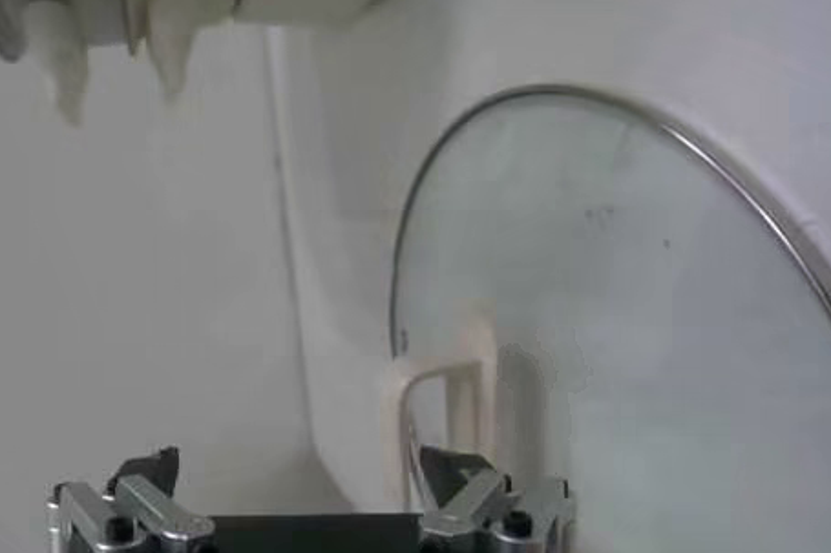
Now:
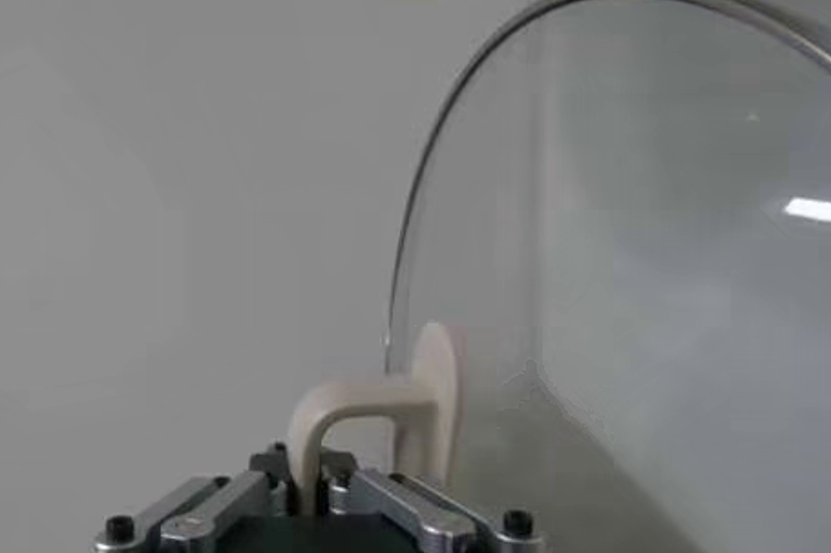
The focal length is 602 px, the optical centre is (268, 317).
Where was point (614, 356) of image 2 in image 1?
[355, 427]
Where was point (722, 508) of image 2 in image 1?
out of view
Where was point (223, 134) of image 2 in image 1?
[3, 234]
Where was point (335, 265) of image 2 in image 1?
[122, 355]
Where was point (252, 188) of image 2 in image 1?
[35, 285]
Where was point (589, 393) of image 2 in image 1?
[346, 461]
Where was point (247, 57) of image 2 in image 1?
[24, 164]
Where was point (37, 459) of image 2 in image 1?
out of view
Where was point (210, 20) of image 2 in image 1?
out of view
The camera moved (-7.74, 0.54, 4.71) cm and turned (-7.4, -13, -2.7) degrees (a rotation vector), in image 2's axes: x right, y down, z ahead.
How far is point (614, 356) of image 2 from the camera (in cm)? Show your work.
Same point in image 1: (355, 427)
Lens distortion: small
Corrected for the turn = (355, 427) rotated by (7.4, 13, 2.7) degrees = (495, 359)
Parallax in x = 495 − 614 = -119 px
Pixels from centre = 495 − 268 = 227 px
Depth = (focal length × move right − pixels from centre × move ahead) / parallax = (602 × (-7.74) − 227 × 4.71) / (-119) = (-4659.48 − 1069.17) / (-119) = -5728.65 / (-119) = 48.1 cm
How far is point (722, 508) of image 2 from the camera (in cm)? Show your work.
Same point in image 1: out of view, so can't triangulate
Estimated depth ≈ 36.5 cm
